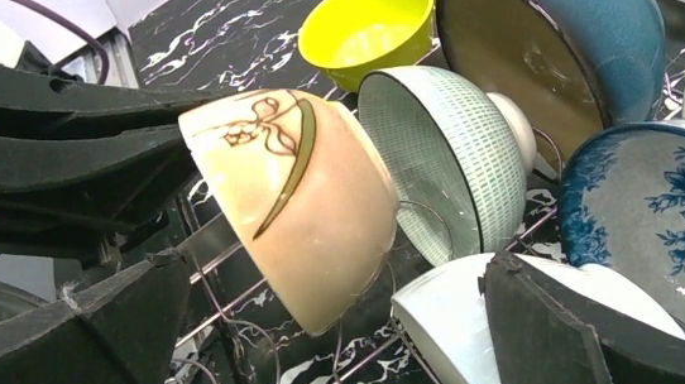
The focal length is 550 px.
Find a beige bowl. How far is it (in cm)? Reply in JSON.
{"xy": [287, 159], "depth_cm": 20.5}
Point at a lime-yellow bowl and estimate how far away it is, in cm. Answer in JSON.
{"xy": [365, 33], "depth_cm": 48.1}
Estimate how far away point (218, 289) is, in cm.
39.3
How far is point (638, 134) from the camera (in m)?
0.188
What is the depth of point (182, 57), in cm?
61.7
